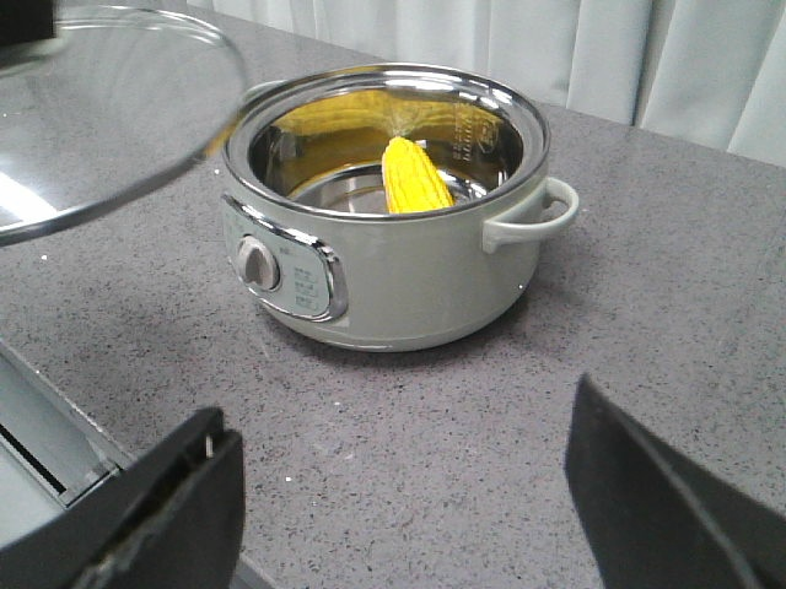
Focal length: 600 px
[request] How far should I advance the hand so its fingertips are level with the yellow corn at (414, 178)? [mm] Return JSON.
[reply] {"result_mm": 364}
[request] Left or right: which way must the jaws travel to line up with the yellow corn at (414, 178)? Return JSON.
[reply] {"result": "right"}
